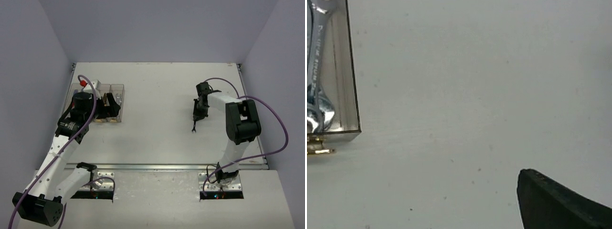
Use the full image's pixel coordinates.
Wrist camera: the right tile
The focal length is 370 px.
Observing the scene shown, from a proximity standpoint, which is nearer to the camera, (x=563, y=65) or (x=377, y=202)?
(x=377, y=202)

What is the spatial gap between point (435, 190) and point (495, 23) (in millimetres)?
209

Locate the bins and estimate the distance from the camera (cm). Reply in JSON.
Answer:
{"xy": [345, 18], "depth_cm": 34.8}

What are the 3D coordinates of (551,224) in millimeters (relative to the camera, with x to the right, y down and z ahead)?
(28, 34, 114)

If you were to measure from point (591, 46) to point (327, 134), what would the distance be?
358 millimetres

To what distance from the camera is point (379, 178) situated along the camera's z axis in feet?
1.179

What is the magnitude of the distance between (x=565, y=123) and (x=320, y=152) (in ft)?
0.959

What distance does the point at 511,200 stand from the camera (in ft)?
1.353

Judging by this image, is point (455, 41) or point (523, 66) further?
point (523, 66)

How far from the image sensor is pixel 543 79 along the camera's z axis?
45.9 cm

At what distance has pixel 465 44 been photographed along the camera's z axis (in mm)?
426

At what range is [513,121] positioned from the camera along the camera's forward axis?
43.2 cm

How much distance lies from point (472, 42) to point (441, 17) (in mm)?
45

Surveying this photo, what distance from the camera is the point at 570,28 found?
490 millimetres

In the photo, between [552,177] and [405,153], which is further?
[552,177]

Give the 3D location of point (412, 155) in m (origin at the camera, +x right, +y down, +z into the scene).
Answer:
(-0.049, 0.043, 0.377)

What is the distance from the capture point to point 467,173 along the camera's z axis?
39.7 cm

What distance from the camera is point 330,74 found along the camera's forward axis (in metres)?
0.359
